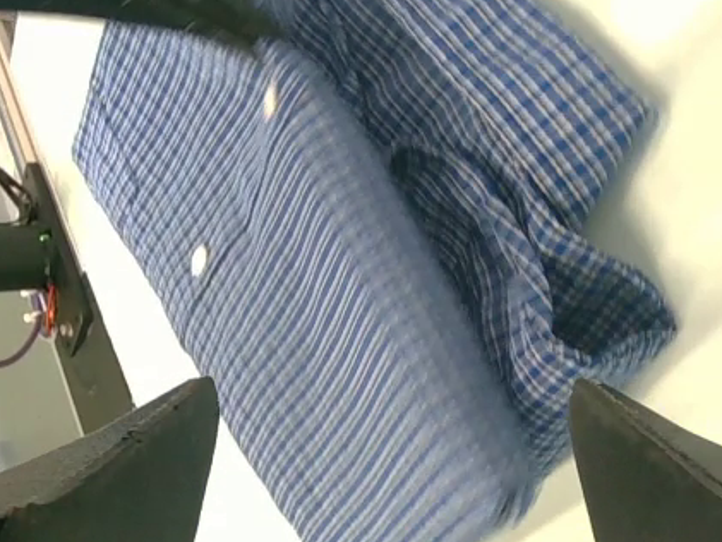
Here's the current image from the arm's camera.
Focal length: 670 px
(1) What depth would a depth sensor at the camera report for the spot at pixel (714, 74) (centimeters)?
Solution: Roughly 19.7 cm
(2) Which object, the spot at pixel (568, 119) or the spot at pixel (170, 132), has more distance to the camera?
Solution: The spot at pixel (170, 132)
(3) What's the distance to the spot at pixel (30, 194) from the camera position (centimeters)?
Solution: Roughly 65.5 cm
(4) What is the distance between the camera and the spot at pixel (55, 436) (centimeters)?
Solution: Roughly 70.0 cm
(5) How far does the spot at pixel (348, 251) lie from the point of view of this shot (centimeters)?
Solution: Roughly 26.5 cm
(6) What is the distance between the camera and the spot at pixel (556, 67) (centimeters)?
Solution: Roughly 21.8 cm
